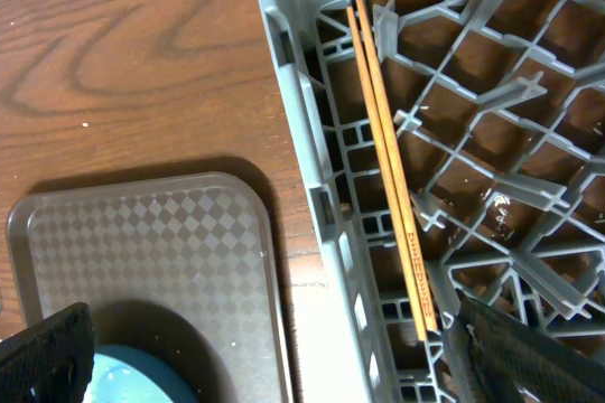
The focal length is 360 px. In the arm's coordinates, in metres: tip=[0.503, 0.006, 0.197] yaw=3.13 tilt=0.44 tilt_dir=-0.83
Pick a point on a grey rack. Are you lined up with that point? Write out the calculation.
Grey rack: pixel (576, 307)
Spot straight below the gripper: (328, 245)
Offset right in the image ≈ 0.115 m
Offset up in the image ≈ -0.021 m
Image right, in the arm's axes = (cos(yaw), sin(yaw)) = (cos(3.13), sin(3.13)) = (-1.000, 0.012)
Image up, in the arm's axes = (-sin(yaw), cos(yaw)) = (-0.012, -1.000)
Move = offset right × image right + offset up × image up = 0.115 × (-1.000, 0.012) + (-0.021) × (-0.012, -1.000) = (-0.115, 0.022) m
Goal = tip + move = (0.503, 0.006) + (-0.115, 0.022) = (0.388, 0.028) m
Distance to move = √((-0.115)² + 0.022²) = 0.117 m
Lined up (within 0.02 m)? 0.117 ≥ 0.02, so no
